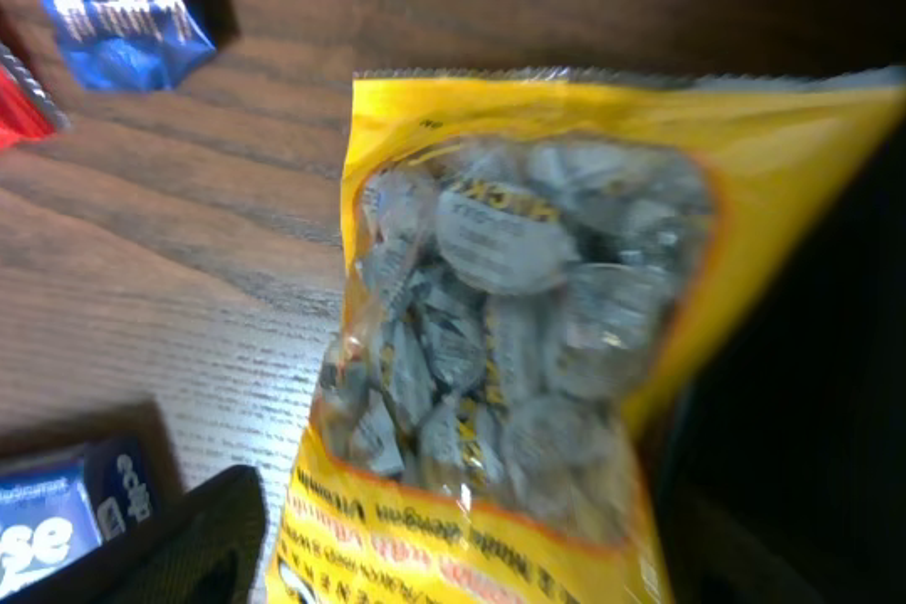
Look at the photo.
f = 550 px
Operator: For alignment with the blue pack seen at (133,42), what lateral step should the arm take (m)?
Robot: It comes to 0.077 metres left.
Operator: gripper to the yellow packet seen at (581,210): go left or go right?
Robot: Hmm, right.
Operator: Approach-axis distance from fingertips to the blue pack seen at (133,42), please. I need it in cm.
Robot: Roughly 7.0 centimetres.
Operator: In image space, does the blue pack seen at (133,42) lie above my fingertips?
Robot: Yes.
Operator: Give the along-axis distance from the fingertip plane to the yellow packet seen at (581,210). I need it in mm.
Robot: Close to 16 millimetres.
